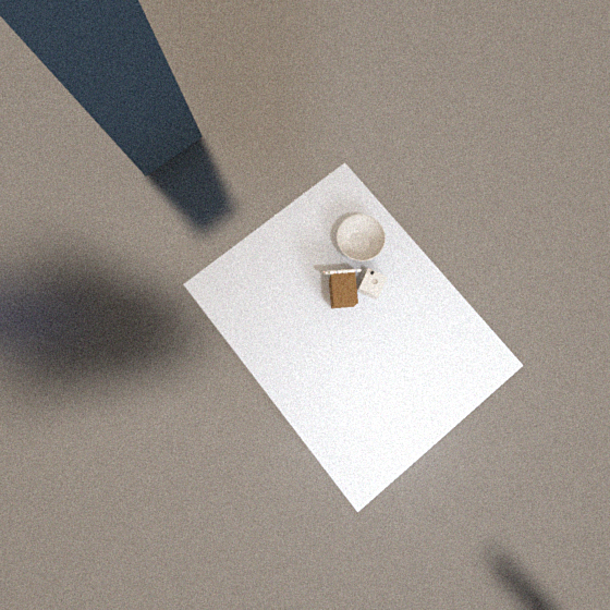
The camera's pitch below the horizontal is 82°.
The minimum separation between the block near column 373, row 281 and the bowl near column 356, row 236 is 2.4 centimetres.
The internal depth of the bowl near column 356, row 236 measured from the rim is 4.9 centimetres.
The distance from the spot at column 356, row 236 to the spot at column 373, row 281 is 17.7 centimetres.
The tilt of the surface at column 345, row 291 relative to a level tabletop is 0°.
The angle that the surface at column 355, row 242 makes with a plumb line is 89°.
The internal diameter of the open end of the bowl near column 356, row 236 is 15.8 centimetres.
